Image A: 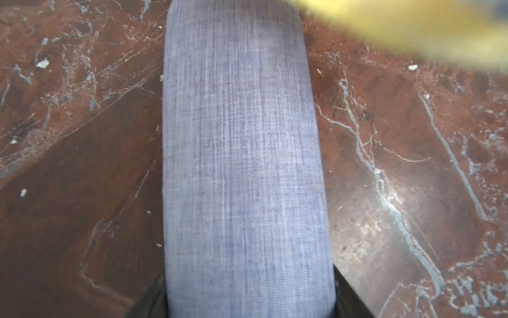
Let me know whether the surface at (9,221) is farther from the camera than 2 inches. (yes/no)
yes
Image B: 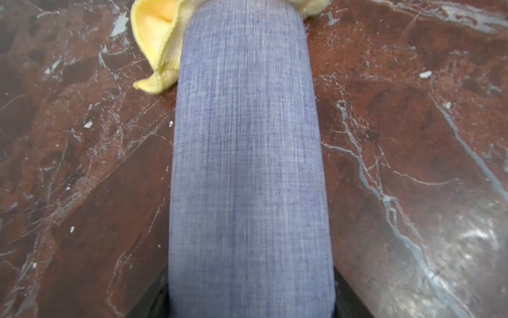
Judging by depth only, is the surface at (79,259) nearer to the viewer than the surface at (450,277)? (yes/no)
no
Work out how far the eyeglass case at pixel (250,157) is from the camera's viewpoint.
roughly 3.1 inches
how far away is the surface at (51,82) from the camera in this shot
roughly 6.9 inches
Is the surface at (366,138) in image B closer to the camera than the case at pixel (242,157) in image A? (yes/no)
no
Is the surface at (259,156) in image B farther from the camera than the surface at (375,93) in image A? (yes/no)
no
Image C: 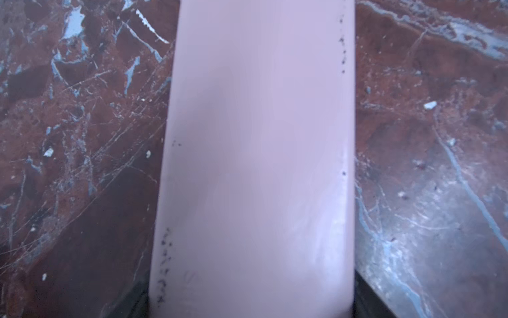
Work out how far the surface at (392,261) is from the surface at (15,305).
roughly 7.7 inches
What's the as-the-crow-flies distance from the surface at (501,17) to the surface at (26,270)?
roughly 10.6 inches
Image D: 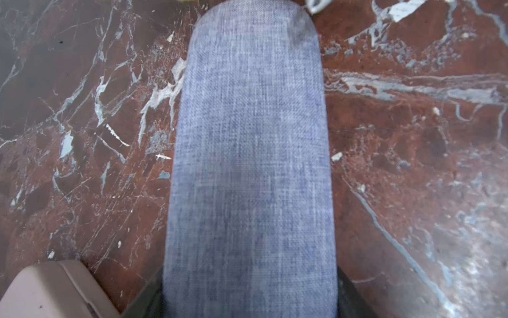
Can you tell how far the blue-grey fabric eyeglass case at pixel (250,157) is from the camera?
roughly 3.3 inches
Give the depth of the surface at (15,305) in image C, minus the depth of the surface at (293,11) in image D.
0.9 inches
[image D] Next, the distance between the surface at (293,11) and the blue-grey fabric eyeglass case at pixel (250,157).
roughly 2.7 inches
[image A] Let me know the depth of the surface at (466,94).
roughly 4.9 inches
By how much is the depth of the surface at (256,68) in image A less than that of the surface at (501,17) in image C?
1.0 inches
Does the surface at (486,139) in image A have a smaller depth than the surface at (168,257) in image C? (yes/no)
no
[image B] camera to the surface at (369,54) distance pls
roughly 4.7 inches
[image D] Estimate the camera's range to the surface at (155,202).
roughly 5.6 inches
